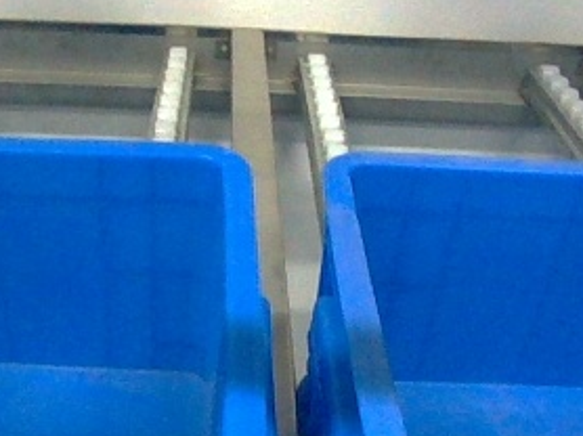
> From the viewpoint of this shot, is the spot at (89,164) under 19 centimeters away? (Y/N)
N
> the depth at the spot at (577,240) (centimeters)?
49.8 centimeters
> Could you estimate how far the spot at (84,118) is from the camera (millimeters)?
1045 millimeters
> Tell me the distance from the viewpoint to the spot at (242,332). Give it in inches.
13.1 inches
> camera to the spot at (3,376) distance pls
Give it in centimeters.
50.8 centimeters
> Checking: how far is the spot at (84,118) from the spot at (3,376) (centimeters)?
58.4 centimeters
